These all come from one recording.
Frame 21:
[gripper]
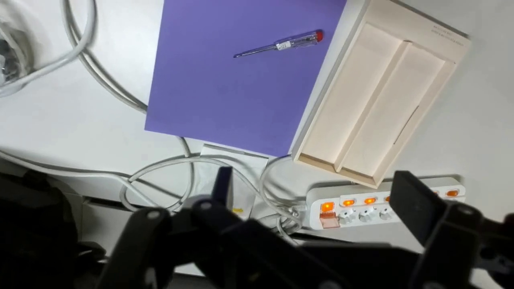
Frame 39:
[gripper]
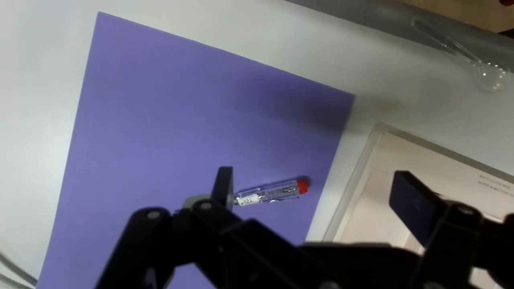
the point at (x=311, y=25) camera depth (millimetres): 286
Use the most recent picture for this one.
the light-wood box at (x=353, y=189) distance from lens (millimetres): 291
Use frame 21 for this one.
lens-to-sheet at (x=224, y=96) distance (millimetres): 495
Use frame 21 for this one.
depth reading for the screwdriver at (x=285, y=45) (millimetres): 454
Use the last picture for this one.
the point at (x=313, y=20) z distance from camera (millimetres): 285
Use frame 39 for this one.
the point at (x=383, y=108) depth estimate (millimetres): 301
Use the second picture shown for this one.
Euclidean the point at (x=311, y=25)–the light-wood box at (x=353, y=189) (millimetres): 166
